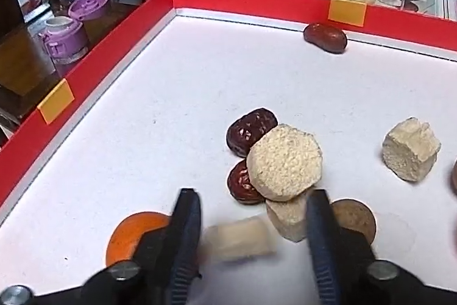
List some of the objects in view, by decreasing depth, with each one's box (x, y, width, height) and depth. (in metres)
purple plastic container: [40, 16, 49, 50], 0.452 m
brown round nut: [303, 23, 44, 31], 0.235 m
brown round nut: [226, 108, 52, 49], 0.172 m
brown round nut: [227, 160, 37, 45], 0.151 m
beige block: [381, 117, 60, 66], 0.148 m
round beige cracker: [247, 124, 75, 77], 0.137 m
beige block: [266, 188, 45, 55], 0.137 m
brown round nut: [331, 199, 46, 46], 0.130 m

